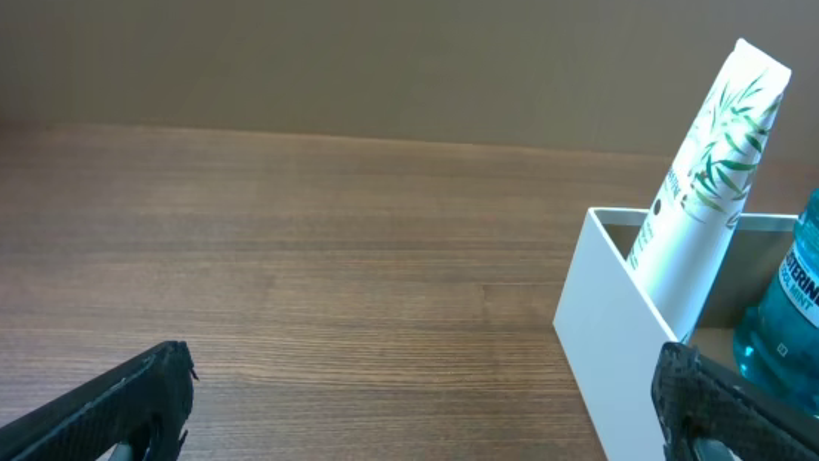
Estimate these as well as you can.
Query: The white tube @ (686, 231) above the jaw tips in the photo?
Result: yes
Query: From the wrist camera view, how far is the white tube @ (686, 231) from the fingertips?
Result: 7.3 in
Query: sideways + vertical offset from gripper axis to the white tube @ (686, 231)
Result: right by 4.9 in, down by 1.7 in
